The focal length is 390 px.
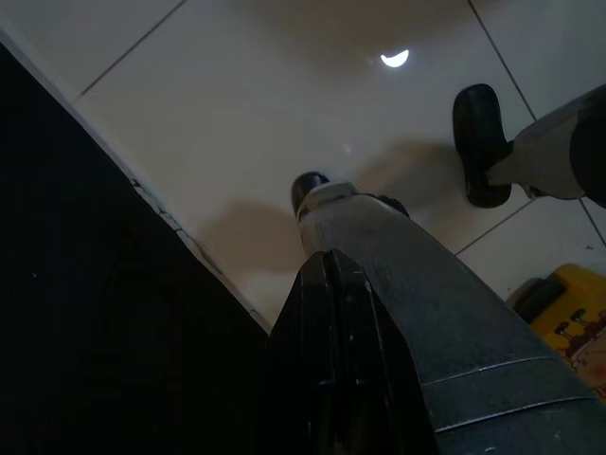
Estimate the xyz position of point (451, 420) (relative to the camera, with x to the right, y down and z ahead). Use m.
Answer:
(0.034, 0.045, 0.089)

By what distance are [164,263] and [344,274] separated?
0.539m

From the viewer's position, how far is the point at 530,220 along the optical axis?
24.67 inches

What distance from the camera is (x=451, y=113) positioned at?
584 mm

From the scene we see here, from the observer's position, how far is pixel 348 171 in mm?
594

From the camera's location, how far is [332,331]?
0.074m

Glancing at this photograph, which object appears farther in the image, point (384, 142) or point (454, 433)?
point (384, 142)

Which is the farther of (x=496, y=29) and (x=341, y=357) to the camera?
(x=496, y=29)

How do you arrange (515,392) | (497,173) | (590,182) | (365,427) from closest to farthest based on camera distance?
(365,427) < (515,392) < (590,182) < (497,173)

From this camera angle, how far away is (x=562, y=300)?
0.617 meters

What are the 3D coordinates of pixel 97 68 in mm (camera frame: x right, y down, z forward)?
(-292, -219, 533)

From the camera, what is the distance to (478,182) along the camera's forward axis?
1.911 feet

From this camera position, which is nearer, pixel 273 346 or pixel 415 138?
pixel 273 346

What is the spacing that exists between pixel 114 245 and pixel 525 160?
1.810ft

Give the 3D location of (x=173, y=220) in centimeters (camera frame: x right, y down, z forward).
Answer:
(-20.0, -0.9, 57.9)

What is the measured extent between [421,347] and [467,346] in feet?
0.039

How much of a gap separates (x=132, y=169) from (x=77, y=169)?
0.239 ft

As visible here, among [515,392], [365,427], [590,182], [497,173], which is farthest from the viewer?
[497,173]

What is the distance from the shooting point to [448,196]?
614 millimetres

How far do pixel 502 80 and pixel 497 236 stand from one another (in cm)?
24.3

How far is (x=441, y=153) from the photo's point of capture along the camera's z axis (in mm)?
598

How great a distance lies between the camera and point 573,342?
587 mm

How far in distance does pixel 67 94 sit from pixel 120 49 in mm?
97
